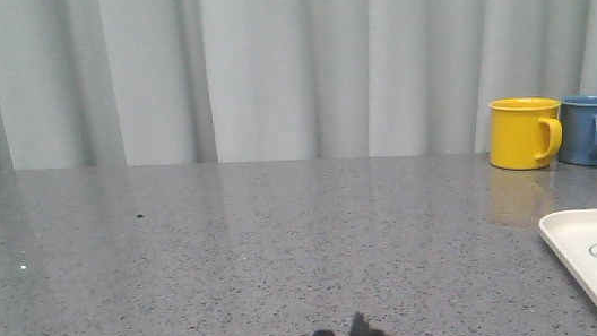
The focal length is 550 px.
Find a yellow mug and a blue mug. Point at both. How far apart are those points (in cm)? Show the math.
Yellow mug: at (525, 123), depth ~ 59.0 cm
Blue mug: at (593, 120), depth ~ 58.8 cm
Offset across the image ~ 7.0 cm
Depth offset = 59.0 - 58.8 = 0.2 cm
Distance = sqrt(offset across the image**2 + depth offset**2) = sqrt(7.0**2 + 0.2**2) = 7.0 cm
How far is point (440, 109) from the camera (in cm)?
70.4
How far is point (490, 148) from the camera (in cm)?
70.5
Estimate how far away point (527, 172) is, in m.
0.602
